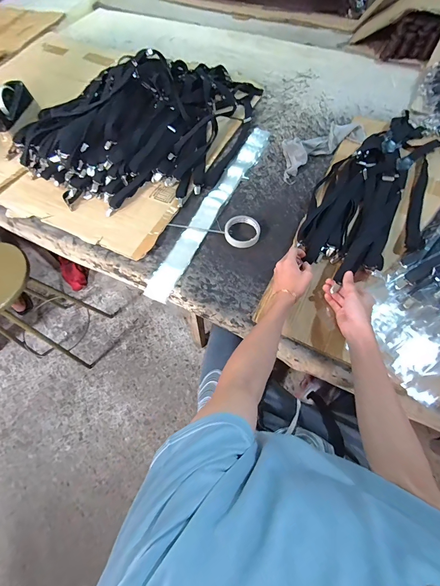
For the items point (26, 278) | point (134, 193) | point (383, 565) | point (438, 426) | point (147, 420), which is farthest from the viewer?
point (147, 420)

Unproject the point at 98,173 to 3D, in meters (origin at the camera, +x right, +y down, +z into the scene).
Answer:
(-0.345, -0.339, 0.788)

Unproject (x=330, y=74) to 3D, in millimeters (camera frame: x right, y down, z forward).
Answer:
(406, -806, 1028)

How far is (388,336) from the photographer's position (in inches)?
23.13

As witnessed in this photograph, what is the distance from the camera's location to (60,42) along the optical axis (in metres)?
1.247

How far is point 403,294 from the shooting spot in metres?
0.594

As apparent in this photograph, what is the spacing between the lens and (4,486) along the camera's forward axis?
1.202m

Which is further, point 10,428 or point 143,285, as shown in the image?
point 10,428

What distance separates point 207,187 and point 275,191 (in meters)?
0.194

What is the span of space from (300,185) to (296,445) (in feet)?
2.183

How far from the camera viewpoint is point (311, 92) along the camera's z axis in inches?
39.42

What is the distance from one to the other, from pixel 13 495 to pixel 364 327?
155.3 centimetres

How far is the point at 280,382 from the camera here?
4.312ft

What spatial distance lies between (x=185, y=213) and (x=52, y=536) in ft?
4.466

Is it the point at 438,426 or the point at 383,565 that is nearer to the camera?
the point at 383,565

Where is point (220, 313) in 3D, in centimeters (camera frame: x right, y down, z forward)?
(0.2, 4.6, 62.9)

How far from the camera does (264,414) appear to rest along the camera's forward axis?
59.8cm

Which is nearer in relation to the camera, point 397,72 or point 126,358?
point 397,72

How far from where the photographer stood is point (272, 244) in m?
0.708

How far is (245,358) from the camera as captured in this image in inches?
16.11

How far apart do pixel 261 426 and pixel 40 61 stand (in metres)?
1.634

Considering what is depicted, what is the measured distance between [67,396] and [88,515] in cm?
49.5

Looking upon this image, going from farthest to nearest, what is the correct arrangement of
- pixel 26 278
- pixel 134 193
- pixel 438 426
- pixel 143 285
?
pixel 26 278 > pixel 134 193 > pixel 143 285 > pixel 438 426
